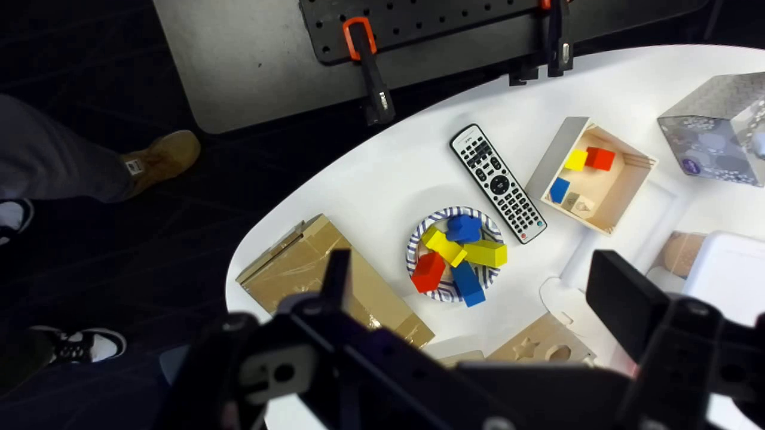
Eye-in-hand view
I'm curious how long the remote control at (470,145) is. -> 205 mm
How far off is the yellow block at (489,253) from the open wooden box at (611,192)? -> 231 mm
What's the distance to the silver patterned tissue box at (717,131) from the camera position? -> 594 mm
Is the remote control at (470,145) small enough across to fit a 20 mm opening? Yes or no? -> no
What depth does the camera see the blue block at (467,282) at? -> 656 mm
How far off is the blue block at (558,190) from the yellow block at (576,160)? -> 51 mm
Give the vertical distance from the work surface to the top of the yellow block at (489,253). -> 63 mm
